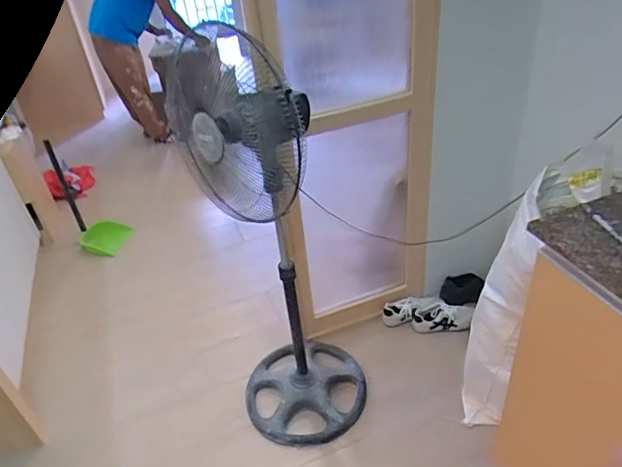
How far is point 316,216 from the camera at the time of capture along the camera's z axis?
6.150ft

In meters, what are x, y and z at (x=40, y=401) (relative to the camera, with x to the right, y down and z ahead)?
(-0.870, 0.541, 1.585)

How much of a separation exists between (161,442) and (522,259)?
118.1 centimetres

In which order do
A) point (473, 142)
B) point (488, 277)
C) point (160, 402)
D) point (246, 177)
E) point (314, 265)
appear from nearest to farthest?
1. point (246, 177)
2. point (473, 142)
3. point (488, 277)
4. point (160, 402)
5. point (314, 265)

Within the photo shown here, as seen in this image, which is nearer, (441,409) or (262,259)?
(441,409)

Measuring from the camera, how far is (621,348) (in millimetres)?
805

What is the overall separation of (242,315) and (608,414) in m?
1.375

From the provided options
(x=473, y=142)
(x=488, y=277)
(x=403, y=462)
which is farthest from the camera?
(x=403, y=462)

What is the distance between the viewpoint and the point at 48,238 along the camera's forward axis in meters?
2.227

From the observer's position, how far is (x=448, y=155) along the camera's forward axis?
127.2cm

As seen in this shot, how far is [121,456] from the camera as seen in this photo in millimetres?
1481

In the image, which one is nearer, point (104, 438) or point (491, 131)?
point (491, 131)

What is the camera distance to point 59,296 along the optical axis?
1.933 m

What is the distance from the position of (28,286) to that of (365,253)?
1.314m

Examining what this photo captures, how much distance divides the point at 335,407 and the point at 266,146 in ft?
3.092

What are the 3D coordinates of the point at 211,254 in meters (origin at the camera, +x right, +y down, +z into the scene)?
(-0.438, 0.092, 2.174)

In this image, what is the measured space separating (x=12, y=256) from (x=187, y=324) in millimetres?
694

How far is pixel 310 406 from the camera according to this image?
1578mm

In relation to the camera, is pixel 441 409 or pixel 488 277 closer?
pixel 488 277

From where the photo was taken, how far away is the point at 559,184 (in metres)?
1.150

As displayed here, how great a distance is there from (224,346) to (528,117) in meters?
1.357

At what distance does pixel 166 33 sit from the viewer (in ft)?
8.466

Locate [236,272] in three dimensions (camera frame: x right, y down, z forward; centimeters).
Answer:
(-34.1, 18.0, 225.2)
